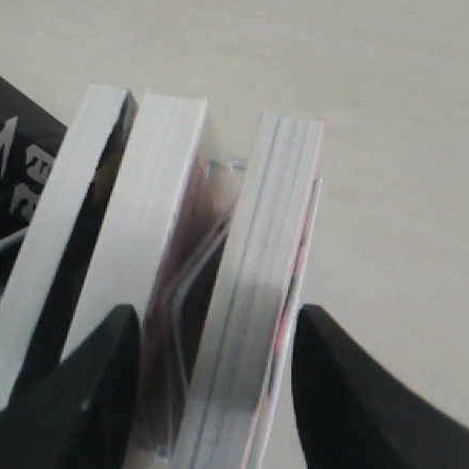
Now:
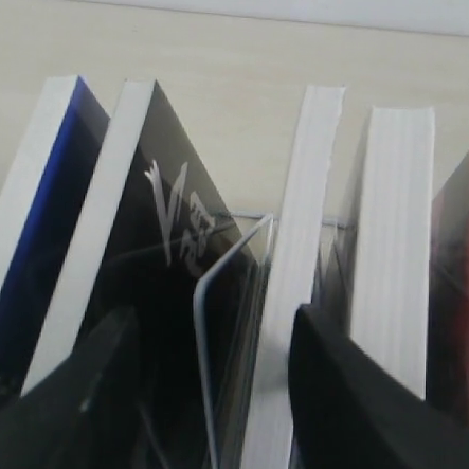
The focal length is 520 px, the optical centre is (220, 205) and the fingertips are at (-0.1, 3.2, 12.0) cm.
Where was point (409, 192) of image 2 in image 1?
[157, 191]
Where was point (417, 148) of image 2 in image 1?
[177, 143]
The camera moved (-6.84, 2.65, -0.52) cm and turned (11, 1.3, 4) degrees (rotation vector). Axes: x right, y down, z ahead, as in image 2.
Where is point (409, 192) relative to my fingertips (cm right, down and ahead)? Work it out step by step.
In image 1: (157, 191)
Lens distortion: small
Without the rotation = (157, 191) rotated by (-11, -1.3, -4) degrees = (147, 297)
Shift in x = 147 − 409 = -262 px
Pixels from centre = 147 − 220 = -73 px
Depth = (focal length × move right − pixels from centre × move ahead) ÷ shift = (520 × (-6.84) − (-73) × (-0.52)) ÷ (-262) = (-3556.8 − 37.96) ÷ (-262) = -3594.76 ÷ (-262) = 13.7 cm
Right of the camera = (x − centre x) × depth ÷ focal length = (409 − 220) × 13.7 ÷ 520 = 5.0 cm
Down from the camera = (y − centre y) × depth ÷ focal length = (192 − 205) × 13.7 ÷ 520 = -0.3 cm
From the fingertips = (right, down, depth) − fingertips = (5.0, -0.3, 13.7) − (-0.1, 3.2, 12.0) = (5.1, -3.5, 1.7) cm
Would closing now pinch that exact spot? no
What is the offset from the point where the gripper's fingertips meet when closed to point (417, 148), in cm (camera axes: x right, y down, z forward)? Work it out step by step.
In image 1: (177, 143)
Lens distortion: small
Without the rotation = (177, 143) rotated by (-11, -1.3, -4) degrees = (165, 247)
Shift in x = 165 − 417 = -252 px
Pixels from centre = 165 − 220 = -55 px
Depth = (focal length × move right − pixels from centre × move ahead) ÷ shift = (520 × (-6.84) − (-55) × (-0.52)) ÷ (-252) = (-3556.8 − 28.6) ÷ (-252) = -3585.4 ÷ (-252) = 14.2 cm
Right of the camera = (x − centre x) × depth ÷ focal length = (417 − 220) × 14.2 ÷ 520 = 5.4 cm
Down from the camera = (y − centre y) × depth ÷ focal length = (148 − 205) × 14.2 ÷ 520 = -1.6 cm
From the fingertips = (right, down, depth) − fingertips = (5.4, -1.6, 14.2) − (-0.1, 3.2, 12.0) = (5.5, -4.8, 2.2) cm
Would closing now pinch that exact spot? no
